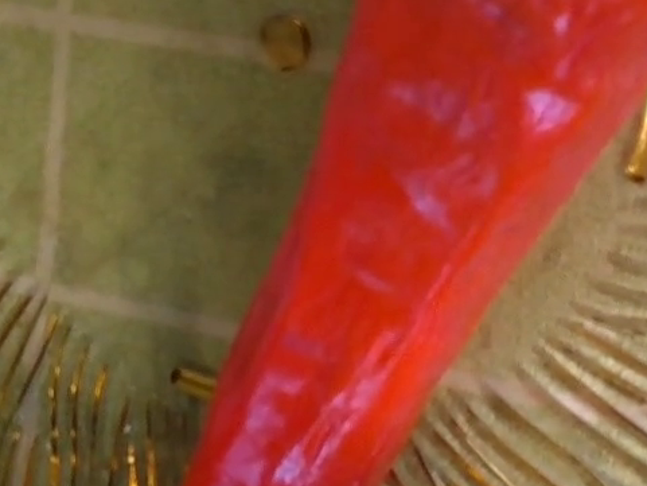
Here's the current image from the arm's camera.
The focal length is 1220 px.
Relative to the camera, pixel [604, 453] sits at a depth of 6 inches.
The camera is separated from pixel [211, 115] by 7 inches.
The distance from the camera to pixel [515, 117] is 5 inches.
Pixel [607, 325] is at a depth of 6 inches.
